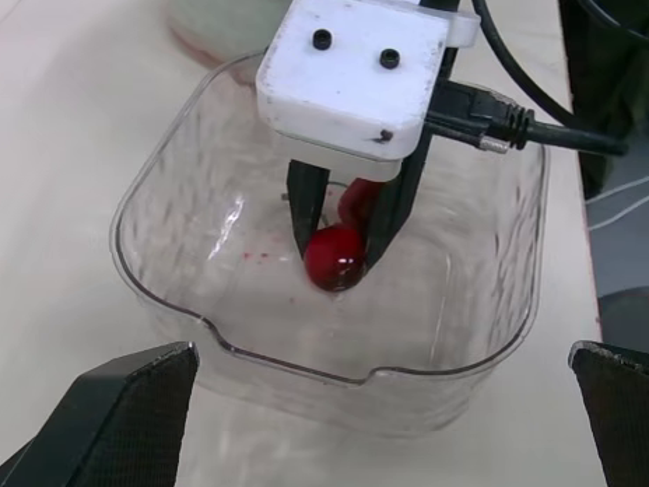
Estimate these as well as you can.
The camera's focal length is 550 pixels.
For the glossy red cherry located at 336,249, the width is 2.8 cm.
